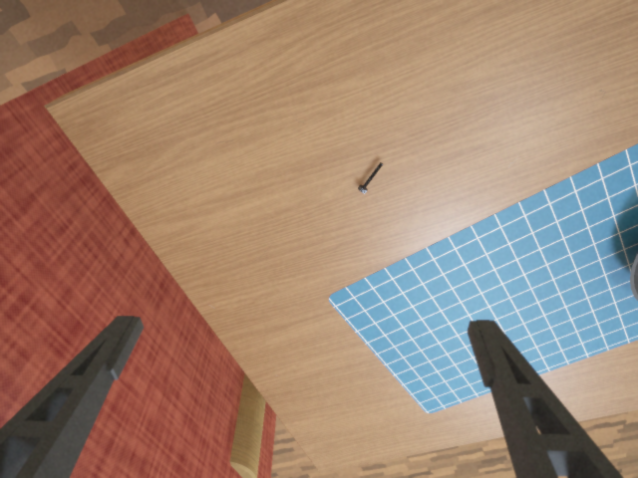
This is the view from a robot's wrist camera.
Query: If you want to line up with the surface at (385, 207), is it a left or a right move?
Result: Right
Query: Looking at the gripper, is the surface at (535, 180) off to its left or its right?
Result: Right
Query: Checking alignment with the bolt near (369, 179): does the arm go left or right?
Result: Right
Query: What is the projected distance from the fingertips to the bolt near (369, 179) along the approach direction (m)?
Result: 0.207 metres
